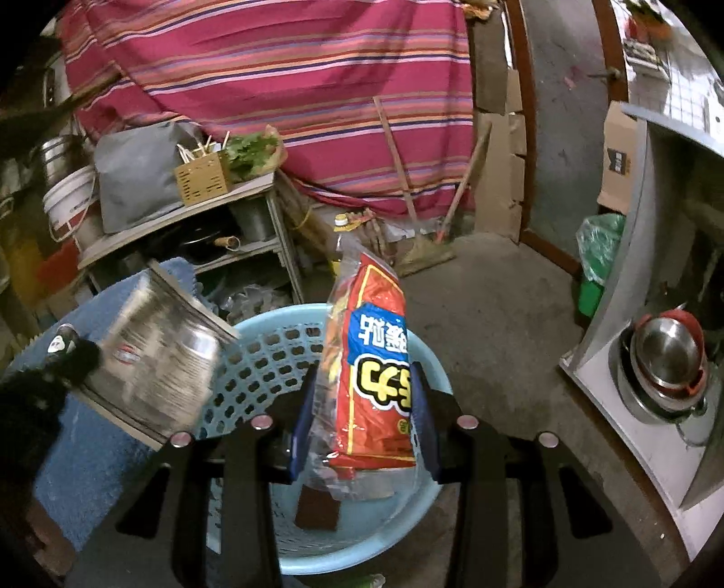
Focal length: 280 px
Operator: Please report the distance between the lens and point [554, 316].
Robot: 0.902 meters.
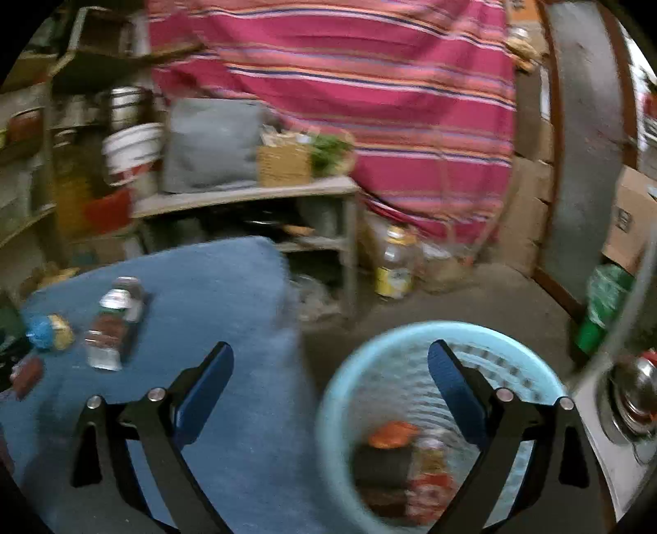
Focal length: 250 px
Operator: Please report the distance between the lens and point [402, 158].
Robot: 1.091 meters.
